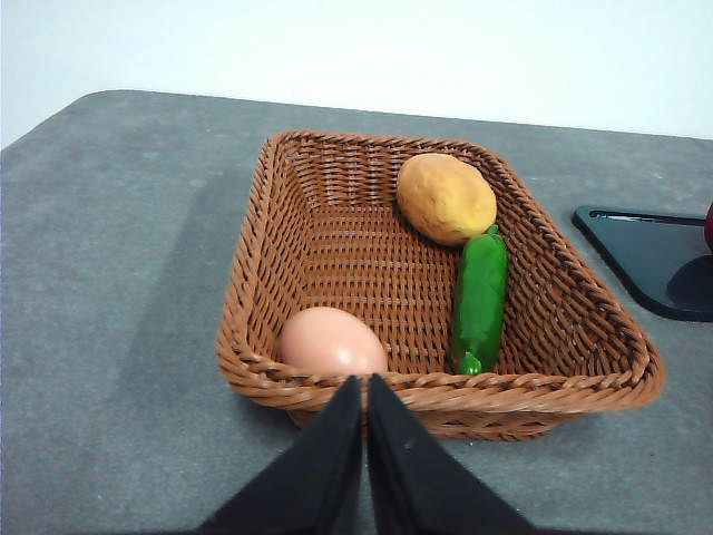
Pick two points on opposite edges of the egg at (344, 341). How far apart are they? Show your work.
Physical span ≈ 4.9 cm
Edges: (280, 339), (380, 343)
Span in pixels = √((380 − 280)² + (343 − 339)²) = 100 px
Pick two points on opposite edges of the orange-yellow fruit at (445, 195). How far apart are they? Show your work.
Physical span ≈ 6.3 cm
Edges: (414, 227), (474, 167)
Span in pixels = √((474 − 414)² + (227 − 167)²) = 85 px
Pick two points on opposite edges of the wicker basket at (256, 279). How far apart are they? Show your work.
Physical span ≈ 19.4 cm
Edges: (232, 269), (619, 303)
Span in pixels = √((619 − 232)² + (303 − 269)²) = 388 px
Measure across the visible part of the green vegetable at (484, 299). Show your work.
Physical span ≈ 2.9 cm
Edges: (455, 297), (504, 302)
Span in pixels = √((504 − 455)² + (302 − 297)²) = 49 px
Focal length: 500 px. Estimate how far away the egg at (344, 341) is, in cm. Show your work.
Distance = focal length × physical span ÷ span in pixels = 500 × 4.9 ÷ 100 = 24.5 cm
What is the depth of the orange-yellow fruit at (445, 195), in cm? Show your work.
Distance = focal length × physical span ÷ span in pixels = 500 × 6.3 ÷ 85 = 37.1 cm
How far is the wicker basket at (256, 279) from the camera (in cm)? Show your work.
Distance = focal length × physical span ÷ span in pixels = 500 × 19.4 ÷ 388 = 25.0 cm
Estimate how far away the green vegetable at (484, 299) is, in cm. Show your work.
Distance = focal length × physical span ÷ span in pixels = 500 × 2.9 ÷ 49 = 29.6 cm
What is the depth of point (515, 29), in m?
0.658
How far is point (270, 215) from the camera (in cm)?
30.6
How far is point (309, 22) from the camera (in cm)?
63.7
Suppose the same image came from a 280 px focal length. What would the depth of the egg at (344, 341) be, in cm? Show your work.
Distance = focal length × physical span ÷ span in pixels = 280 × 4.9 ÷ 100 = 13.7 cm
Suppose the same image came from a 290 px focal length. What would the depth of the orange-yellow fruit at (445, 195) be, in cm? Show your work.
Distance = focal length × physical span ÷ span in pixels = 290 × 6.3 ÷ 85 = 21.5 cm
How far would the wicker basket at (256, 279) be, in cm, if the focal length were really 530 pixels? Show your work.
Distance = focal length × physical span ÷ span in pixels = 530 × 19.4 ÷ 388 = 26.5 cm
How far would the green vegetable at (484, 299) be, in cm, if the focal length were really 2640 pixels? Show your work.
Distance = focal length × physical span ÷ span in pixels = 2640 × 2.9 ÷ 49 = 156.2 cm
